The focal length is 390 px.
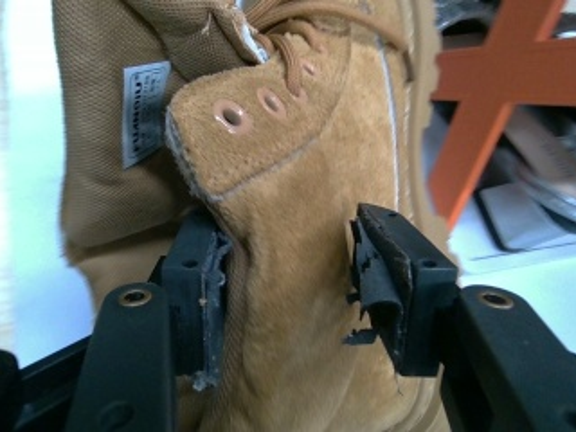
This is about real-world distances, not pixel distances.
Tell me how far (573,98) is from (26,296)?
286mm

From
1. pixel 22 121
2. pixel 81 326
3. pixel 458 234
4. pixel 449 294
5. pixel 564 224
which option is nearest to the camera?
pixel 449 294

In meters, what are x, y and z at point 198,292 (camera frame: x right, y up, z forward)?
(-0.017, -0.015, 0.074)

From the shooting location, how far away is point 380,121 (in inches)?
6.14

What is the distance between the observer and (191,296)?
0.074 meters

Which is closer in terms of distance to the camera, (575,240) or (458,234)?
(458,234)

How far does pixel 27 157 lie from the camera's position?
21.1 centimetres

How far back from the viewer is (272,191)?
0.093 meters

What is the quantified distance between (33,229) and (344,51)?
0.591ft

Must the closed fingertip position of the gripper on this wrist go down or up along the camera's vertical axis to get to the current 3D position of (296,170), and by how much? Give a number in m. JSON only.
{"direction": "up", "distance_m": 0.019}

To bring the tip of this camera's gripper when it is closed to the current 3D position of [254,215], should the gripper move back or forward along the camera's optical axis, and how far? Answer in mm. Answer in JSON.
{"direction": "back", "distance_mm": 25}

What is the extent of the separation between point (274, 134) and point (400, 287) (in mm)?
46

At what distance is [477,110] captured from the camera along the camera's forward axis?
24.2 cm

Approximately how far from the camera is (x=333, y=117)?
12.4 centimetres

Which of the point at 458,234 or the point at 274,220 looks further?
the point at 458,234

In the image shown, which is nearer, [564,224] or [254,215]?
[254,215]

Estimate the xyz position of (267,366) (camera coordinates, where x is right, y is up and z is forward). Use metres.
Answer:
(-0.005, -0.035, 0.090)

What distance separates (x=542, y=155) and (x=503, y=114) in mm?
65

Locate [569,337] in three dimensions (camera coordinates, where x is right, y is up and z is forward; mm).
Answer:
(208, -90, 304)

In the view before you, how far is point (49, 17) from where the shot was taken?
0.244 metres

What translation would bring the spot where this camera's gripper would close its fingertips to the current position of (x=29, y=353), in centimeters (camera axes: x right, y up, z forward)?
(-12.8, -6.0, 6.8)

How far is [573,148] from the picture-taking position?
29.6 cm

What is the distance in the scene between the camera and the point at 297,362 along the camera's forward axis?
9.7 centimetres

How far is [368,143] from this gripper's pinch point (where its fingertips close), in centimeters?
5.5

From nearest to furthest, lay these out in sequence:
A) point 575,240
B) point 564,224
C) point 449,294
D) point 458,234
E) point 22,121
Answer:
point 449,294
point 22,121
point 564,224
point 458,234
point 575,240
